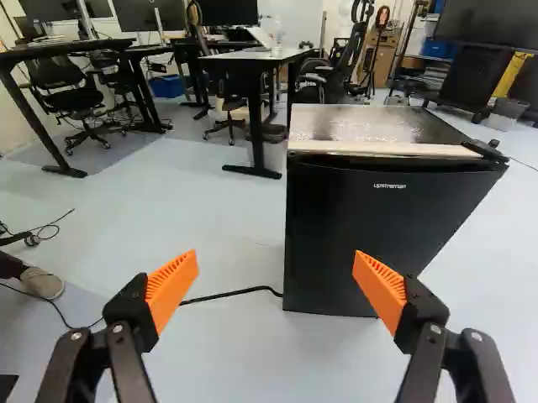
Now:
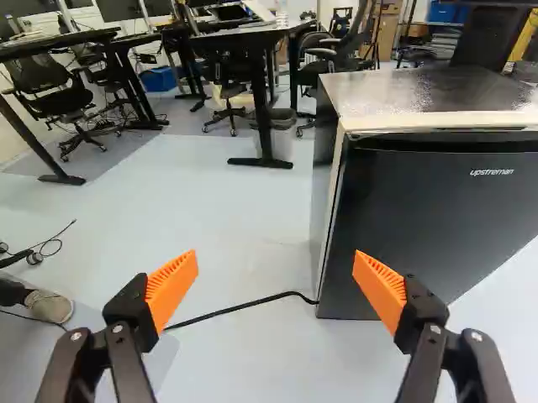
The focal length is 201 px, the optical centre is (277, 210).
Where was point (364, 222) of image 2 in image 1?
[309, 219]
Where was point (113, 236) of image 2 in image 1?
[107, 226]
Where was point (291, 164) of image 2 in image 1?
[280, 175]
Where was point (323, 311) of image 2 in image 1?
[286, 303]
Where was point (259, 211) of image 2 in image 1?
[245, 214]
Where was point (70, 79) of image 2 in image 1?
[83, 79]
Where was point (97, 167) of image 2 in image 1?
[100, 162]
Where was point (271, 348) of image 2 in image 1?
[238, 332]
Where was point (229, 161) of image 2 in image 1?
[223, 168]
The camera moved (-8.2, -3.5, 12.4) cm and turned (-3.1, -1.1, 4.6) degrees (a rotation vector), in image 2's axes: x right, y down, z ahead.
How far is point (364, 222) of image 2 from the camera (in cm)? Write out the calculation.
Match in image 1: (309, 219)
Lens distortion: small
Without the rotation = (309, 219) rotated by (3.1, 1.1, -4.6) degrees = (313, 205)
Disparity in x = 313 - 364 = -51 px
Pixels from centre = 313 - 277 = 36 px
Depth = (focal length · move right - pixels from centre · move ahead) / disparity = (201 · (-8.2) - 36 · 12.4) / (-51) = (-1648.2 - 446.4) / (-51) = -2094.6 / (-51) = 41.1 cm
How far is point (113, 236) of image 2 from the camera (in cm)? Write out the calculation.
Match in image 1: (107, 226)
Lens distortion: small
Without the rotation = (107, 226) rotated by (3.1, 1.1, -4.6) degrees = (116, 228)
Disparity in y = 228 - 236 = -8 px, too small to triangulate
Depth ≈ 118.4 cm
